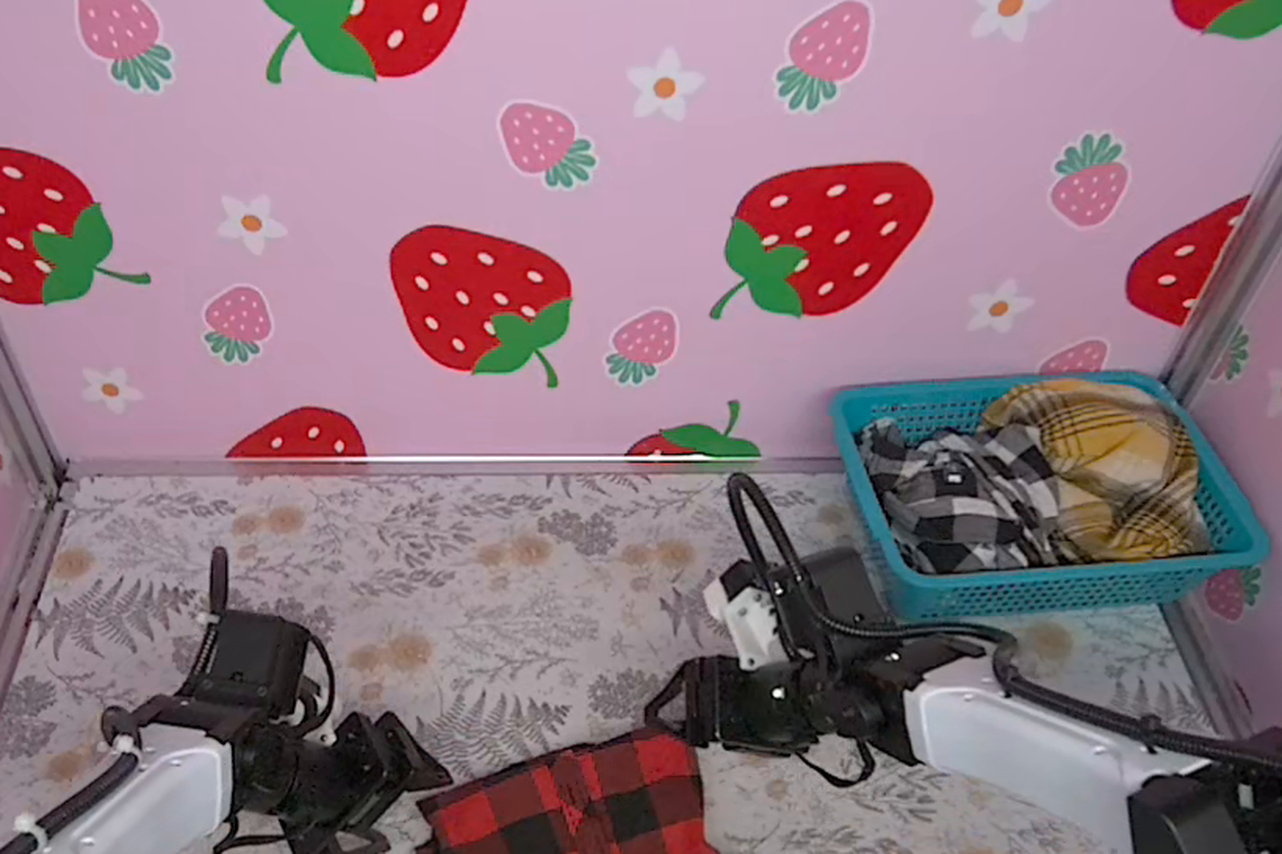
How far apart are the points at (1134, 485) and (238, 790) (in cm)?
88.3
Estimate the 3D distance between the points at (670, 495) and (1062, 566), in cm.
38.6
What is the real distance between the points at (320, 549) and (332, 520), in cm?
4.9
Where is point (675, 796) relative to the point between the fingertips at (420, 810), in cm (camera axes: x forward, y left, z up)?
3.7, -20.5, 0.4
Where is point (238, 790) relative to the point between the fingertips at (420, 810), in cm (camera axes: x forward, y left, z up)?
-23.4, 8.3, 6.0
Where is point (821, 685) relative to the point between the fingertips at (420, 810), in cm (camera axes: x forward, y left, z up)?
-10.9, -28.7, 10.9
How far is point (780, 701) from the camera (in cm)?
81.3
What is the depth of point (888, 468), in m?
1.11
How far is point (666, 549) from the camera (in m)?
1.17
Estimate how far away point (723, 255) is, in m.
1.08
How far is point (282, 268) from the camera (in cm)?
108.0
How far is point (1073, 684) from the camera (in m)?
1.07
